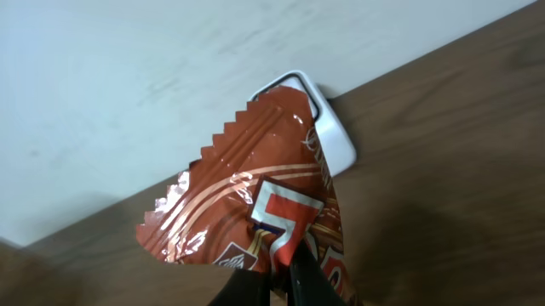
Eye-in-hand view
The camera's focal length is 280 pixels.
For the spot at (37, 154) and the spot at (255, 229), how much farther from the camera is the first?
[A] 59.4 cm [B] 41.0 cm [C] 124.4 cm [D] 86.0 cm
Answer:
B
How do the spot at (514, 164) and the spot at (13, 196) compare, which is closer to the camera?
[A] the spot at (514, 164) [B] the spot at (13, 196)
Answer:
A
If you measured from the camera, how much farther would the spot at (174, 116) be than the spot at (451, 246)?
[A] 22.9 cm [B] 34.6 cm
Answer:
A
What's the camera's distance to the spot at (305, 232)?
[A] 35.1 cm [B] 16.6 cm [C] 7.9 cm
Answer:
C
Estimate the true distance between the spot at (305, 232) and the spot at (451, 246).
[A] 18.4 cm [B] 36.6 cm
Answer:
A
